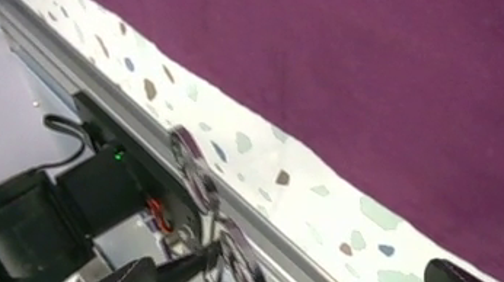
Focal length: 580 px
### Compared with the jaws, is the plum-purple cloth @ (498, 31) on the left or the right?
right

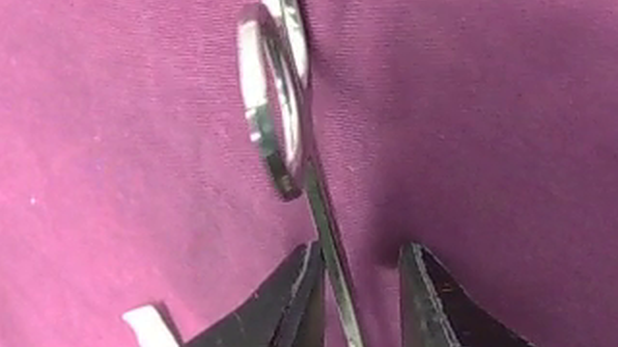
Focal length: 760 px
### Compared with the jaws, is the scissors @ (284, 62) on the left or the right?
left

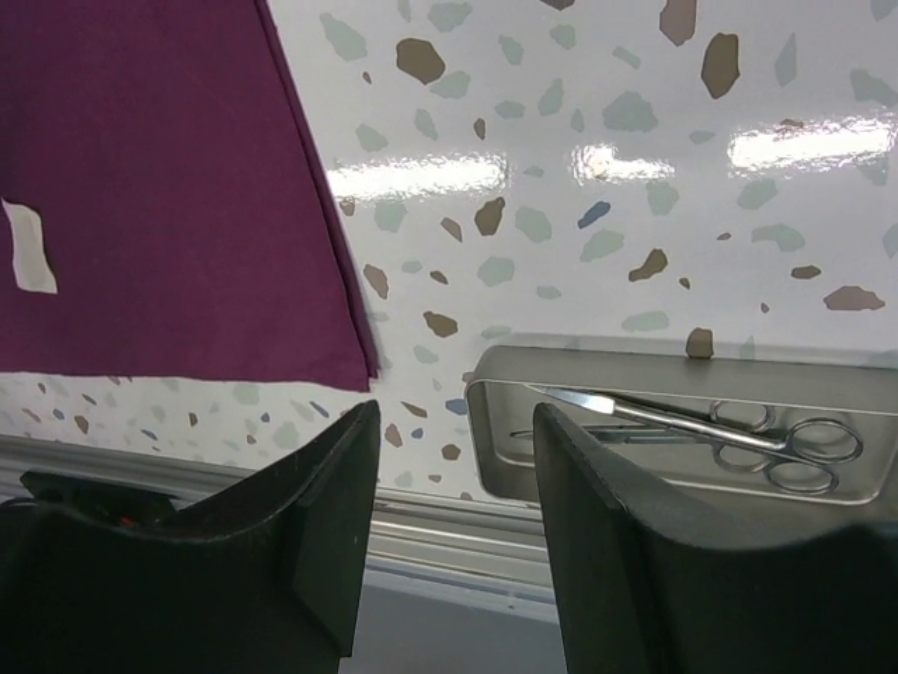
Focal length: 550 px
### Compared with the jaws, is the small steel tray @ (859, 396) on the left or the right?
right

